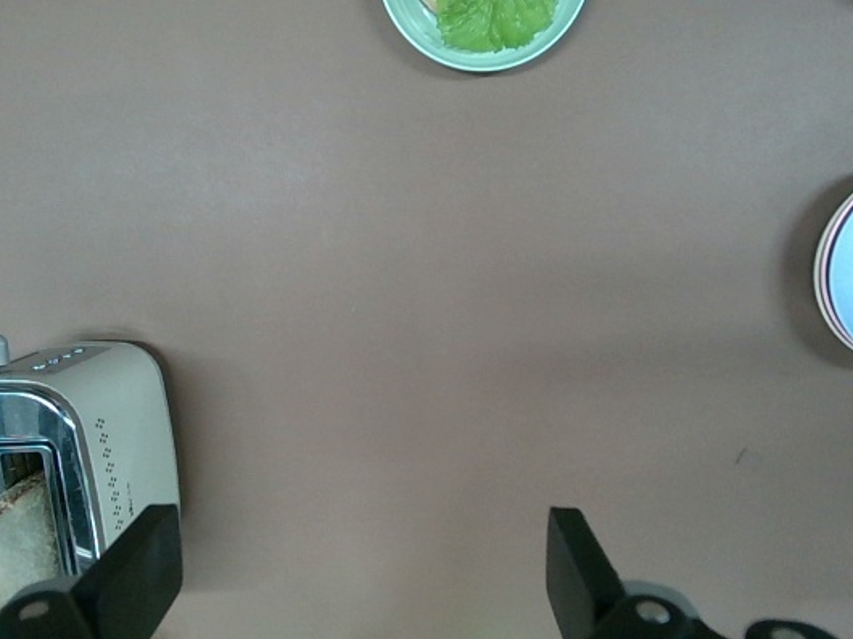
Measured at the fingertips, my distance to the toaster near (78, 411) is 428 mm.
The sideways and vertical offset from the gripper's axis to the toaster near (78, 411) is 256 mm to the left and 51 mm down.
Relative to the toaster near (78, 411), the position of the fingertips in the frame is lower.
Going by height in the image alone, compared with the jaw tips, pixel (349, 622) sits lower.
